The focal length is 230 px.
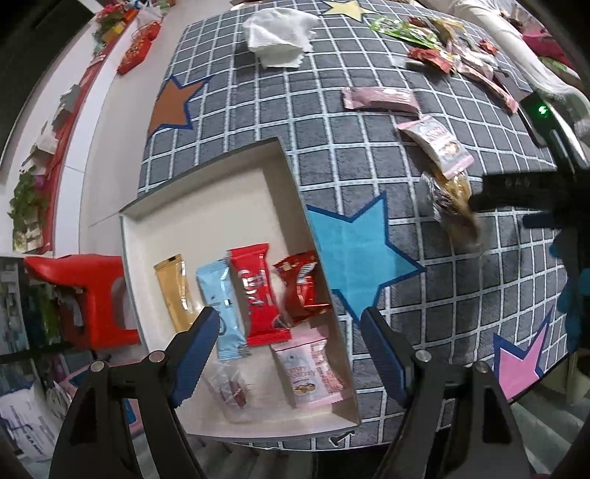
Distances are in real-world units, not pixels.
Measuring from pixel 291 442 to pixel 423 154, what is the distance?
369mm

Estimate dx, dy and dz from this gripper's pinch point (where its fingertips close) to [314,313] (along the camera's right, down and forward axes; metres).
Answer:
(0.021, 0.018, 0.054)

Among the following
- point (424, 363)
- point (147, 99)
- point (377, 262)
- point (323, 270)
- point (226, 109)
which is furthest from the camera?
point (147, 99)

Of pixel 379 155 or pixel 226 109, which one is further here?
pixel 226 109

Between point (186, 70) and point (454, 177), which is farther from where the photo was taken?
point (186, 70)

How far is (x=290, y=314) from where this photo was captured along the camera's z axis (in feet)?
0.656

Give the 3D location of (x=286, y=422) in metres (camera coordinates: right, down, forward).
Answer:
(-0.003, 0.192, 0.201)

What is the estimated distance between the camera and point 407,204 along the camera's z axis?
0.676 ft

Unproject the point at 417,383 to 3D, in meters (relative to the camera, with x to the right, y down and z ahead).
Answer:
(0.045, 0.046, 0.061)

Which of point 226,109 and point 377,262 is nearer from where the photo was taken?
point 377,262

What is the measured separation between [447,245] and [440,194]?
0.054 metres

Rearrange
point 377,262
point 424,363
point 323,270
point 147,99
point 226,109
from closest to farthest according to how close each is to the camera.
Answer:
point 424,363 < point 323,270 < point 377,262 < point 226,109 < point 147,99

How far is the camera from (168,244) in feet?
0.786

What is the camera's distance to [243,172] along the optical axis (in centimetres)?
23.1

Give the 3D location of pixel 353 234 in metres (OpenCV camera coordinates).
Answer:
(0.061, -0.016, 0.213)

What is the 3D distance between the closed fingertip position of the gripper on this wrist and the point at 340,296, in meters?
0.095

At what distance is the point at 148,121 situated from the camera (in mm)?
936

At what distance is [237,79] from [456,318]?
0.408 meters

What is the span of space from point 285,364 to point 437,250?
0.189 m

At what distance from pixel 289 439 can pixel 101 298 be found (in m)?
0.840

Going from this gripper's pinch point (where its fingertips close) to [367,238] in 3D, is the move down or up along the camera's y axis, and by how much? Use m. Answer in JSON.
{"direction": "up", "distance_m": 0.047}

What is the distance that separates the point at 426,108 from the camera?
0.205 meters

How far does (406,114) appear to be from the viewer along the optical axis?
0.690ft

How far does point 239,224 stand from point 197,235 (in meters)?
0.051

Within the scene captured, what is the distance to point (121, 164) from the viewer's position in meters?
0.943

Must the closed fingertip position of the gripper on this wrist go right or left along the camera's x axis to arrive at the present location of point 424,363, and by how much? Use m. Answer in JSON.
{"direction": "right", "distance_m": 0.051}

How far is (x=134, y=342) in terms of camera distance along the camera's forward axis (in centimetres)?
75.7
